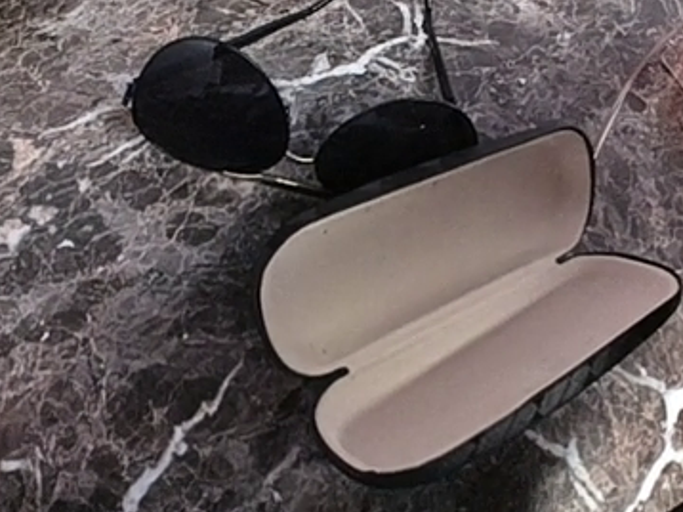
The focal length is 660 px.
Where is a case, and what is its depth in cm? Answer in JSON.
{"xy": [432, 291], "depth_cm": 25.6}
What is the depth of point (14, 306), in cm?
20.1
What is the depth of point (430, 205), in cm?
23.6
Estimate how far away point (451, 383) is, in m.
0.227
